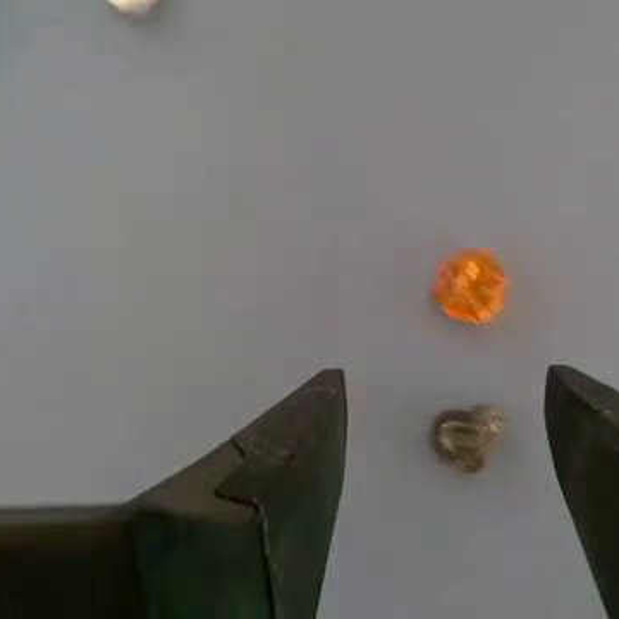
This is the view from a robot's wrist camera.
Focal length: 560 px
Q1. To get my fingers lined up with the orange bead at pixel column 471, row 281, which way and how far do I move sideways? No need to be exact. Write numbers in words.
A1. Right seventeen millimetres

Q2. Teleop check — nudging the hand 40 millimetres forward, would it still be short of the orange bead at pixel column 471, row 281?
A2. Yes

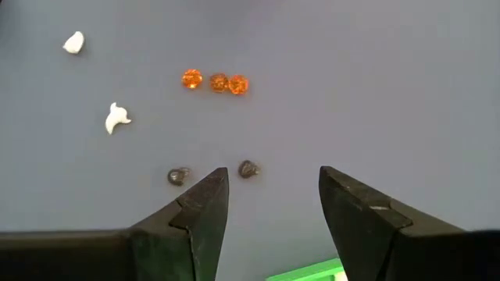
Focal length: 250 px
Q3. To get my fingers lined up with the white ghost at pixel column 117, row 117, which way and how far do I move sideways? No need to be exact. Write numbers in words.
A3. Left one hundred fifty-seven millimetres

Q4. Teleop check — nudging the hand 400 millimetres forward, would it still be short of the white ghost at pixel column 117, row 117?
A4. No

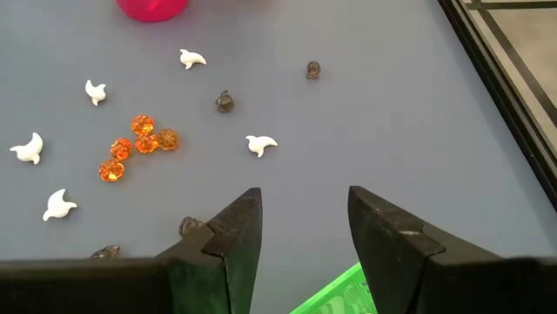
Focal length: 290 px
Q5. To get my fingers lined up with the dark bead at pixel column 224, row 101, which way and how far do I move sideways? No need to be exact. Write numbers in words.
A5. Left seventy-one millimetres

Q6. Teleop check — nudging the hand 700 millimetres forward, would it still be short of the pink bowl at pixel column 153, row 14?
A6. No

